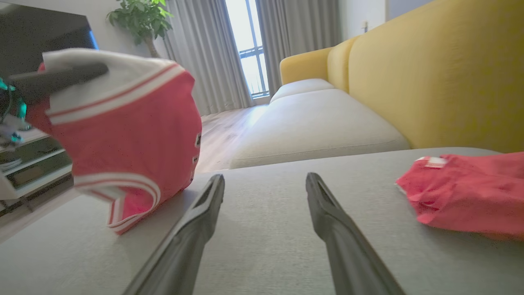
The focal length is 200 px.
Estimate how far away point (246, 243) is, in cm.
25.2
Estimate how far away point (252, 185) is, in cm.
37.9
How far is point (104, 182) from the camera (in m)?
0.239
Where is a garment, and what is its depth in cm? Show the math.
Position in the image: (126, 135)
Edges: (67, 153), (184, 69)
Apparent size = √((184 − 67)² + (153 − 69)²) = 144 px
Real size ≈ 16.5 cm
Distance from the camera = focal length × real size ÷ apparent size = 200 × 16.5 ÷ 144 = 22.9 cm
